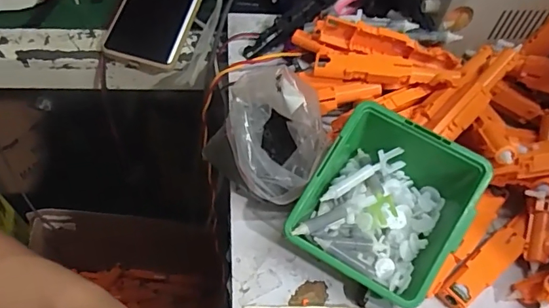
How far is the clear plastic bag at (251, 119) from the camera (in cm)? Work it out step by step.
Edges: (298, 77), (243, 189)
True size ≈ 10.0 cm
Apparent size = √((298 - 243)² + (189 - 77)²) = 125 px
Focal length ≈ 470 px
Depth = focal length · true size / apparent size = 470 · 10.0 / 125 = 37.6 cm
